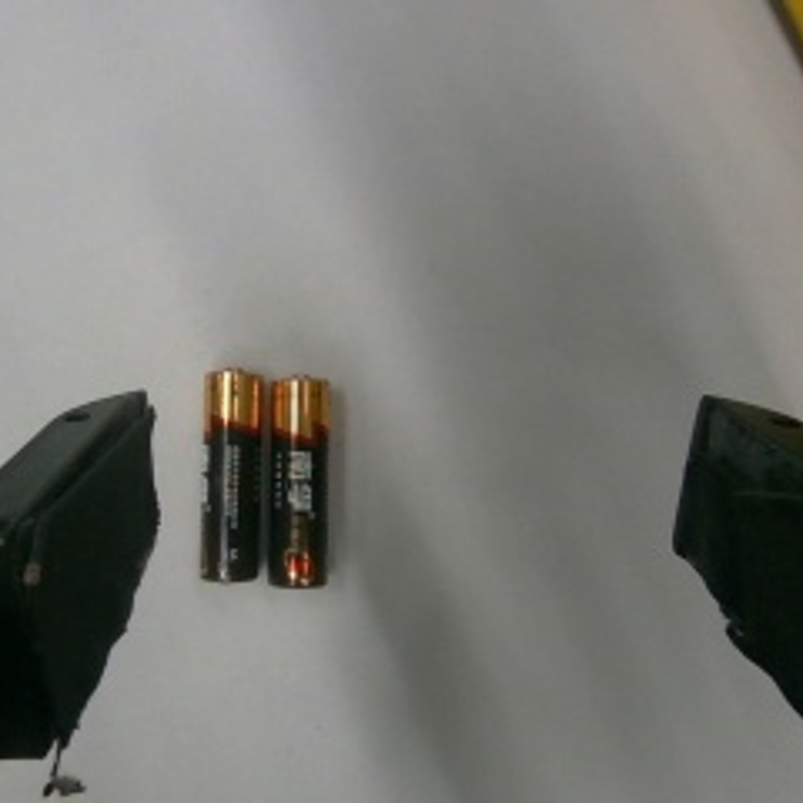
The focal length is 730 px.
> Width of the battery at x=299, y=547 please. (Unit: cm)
1.3 centimetres
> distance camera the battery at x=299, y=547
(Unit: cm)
16.9 centimetres
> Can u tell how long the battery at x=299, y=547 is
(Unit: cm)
4.9 centimetres
